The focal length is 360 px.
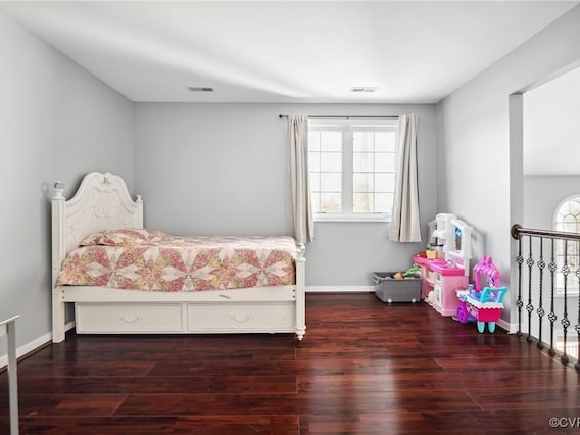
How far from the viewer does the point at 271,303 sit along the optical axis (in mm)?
2907

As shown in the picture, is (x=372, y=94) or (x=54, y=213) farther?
(x=372, y=94)

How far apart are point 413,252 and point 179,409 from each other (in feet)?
11.1

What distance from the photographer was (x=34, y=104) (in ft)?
8.64

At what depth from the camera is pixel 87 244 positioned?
9.93 feet

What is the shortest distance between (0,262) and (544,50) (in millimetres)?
4010

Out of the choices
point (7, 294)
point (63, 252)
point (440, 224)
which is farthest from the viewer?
point (440, 224)

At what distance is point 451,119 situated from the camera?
13.2 ft

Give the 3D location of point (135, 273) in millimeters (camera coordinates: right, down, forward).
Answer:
(-1232, 443, 2835)

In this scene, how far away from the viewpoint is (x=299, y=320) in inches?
112

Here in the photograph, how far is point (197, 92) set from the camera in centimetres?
392

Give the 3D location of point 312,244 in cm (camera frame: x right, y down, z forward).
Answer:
(28, 33, 440)

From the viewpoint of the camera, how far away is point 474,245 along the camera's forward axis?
3538 mm

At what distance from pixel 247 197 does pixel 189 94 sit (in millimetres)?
1339

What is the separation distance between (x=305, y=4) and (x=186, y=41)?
1010 mm

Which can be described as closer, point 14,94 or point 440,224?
point 14,94

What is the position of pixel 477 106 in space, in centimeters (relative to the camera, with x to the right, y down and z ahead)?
(181, -107, 347)

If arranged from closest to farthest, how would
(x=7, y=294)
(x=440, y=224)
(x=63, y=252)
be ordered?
(x=7, y=294) → (x=63, y=252) → (x=440, y=224)

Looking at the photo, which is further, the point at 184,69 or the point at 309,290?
the point at 309,290

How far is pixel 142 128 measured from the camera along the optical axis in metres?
4.31

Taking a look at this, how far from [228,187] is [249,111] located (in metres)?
0.95

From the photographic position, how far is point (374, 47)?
2842 mm

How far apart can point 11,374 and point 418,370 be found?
2.14 metres
